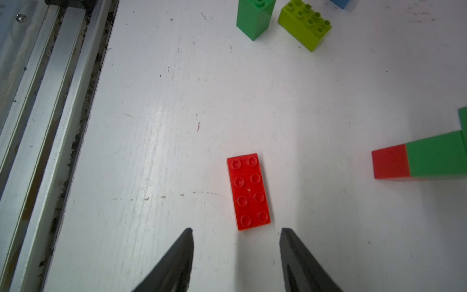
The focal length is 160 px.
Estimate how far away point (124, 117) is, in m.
0.182
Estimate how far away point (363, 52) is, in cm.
23.8
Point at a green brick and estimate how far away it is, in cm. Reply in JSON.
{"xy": [255, 10], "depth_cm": 18.8}
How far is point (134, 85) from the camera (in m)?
0.191
